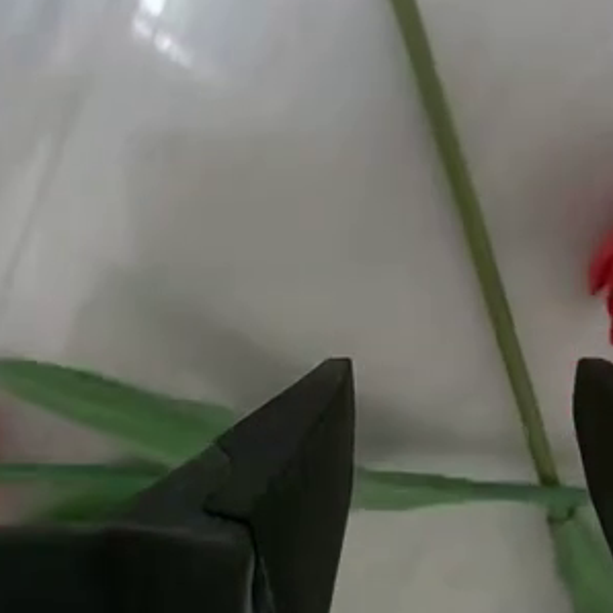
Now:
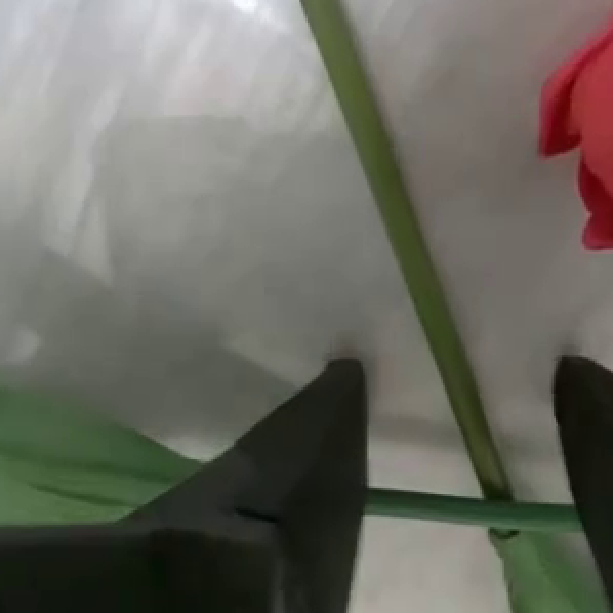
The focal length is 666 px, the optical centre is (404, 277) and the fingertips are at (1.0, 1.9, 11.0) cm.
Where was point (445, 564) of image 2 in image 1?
[509, 537]
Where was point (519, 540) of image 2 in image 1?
[573, 520]
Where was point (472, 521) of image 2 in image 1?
[534, 503]
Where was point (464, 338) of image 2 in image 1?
[529, 381]
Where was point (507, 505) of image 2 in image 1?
[558, 489]
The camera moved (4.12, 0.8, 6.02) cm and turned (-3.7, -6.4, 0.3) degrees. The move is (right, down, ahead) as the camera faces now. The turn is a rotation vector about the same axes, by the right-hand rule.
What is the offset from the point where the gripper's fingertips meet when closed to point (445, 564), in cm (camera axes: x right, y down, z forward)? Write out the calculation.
In image 1: (509, 537)
Lens distortion: small
With the camera's turn undone = (509, 537) rotated by (3.7, 6.4, -0.3) degrees = (585, 493)
Parallax in x = 585 - 445 = 140 px
Pixels from centre = 585 - 404 = 181 px
Depth = (focal length * move right - pixels from centre * move ahead) / parallax = (666 * 4.12 - 181 * 6.02) / 140 = (2743.92 - 1089.62) / 140 = 1654.3 / 140 = 11.8 cm
Right of the camera = (x - centre x) * depth / focal length = (445 - 404) * 11.8 / 666 = 0.7 cm
Down from the camera = (y - centre y) * depth / focal length = (564 - 277) * 11.8 / 666 = 5.1 cm
From the fingertips = (right, down, depth) - fingertips = (0.7, 5.1, 11.8) - (1.0, 1.9, 11.0) = (-0.3, 3.2, 0.8) cm
Between the fingers? no
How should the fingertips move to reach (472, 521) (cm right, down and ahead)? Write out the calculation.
In image 1: (534, 503)
Lens distortion: small
With the camera's turn undone = (534, 503) rotated by (3.7, 6.4, -0.3) degrees = (611, 461)
Parallax in x = 611 - 472 = 139 px
Pixels from centre = 611 - 404 = 207 px
Depth = (focal length * move right - pixels from centre * move ahead) / parallax = (666 * 4.12 - 207 * 6.02) / 139 = (2743.92 - 1246.14) / 139 = 1497.78 / 139 = 10.8 cm
Right of the camera = (x - centre x) * depth / focal length = (472 - 404) * 10.8 / 666 = 1.1 cm
Down from the camera = (y - centre y) * depth / focal length = (521 - 277) * 10.8 / 666 = 4.0 cm
From the fingertips = (right, down, depth) - fingertips = (1.1, 4.0, 10.8) - (1.0, 1.9, 11.0) = (0.1, 2.1, -0.2) cm
Between the fingers? no
